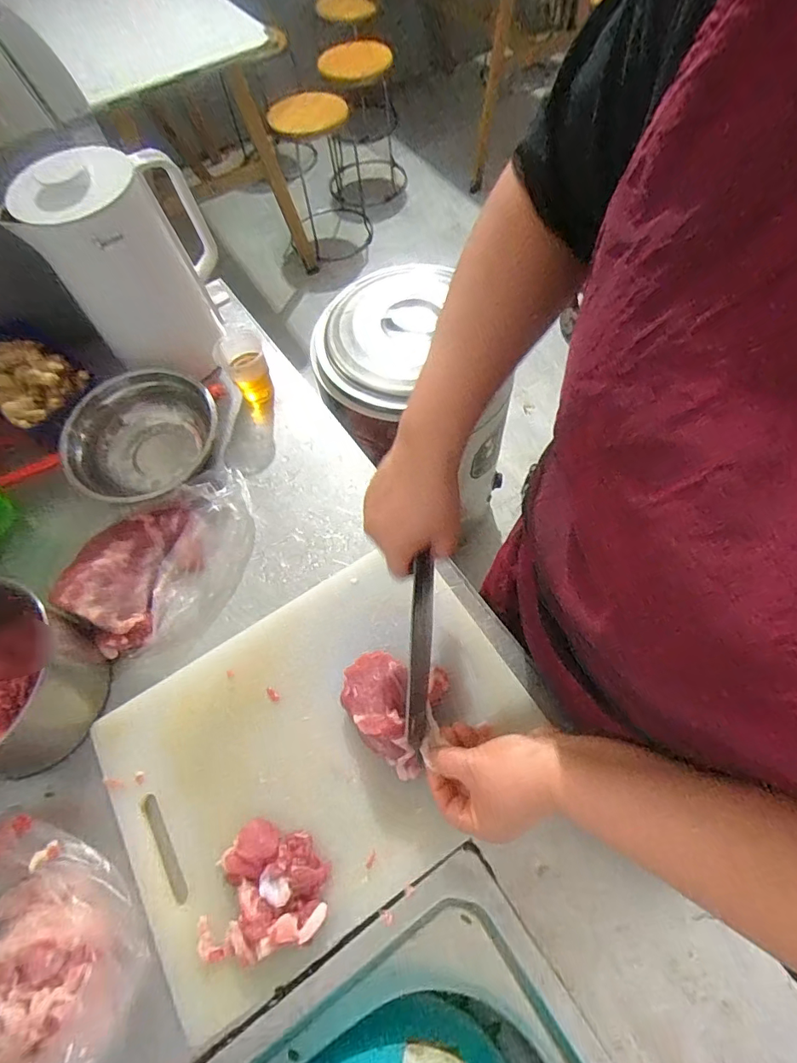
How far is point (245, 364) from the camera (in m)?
0.624
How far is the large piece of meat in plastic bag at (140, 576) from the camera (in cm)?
54.7
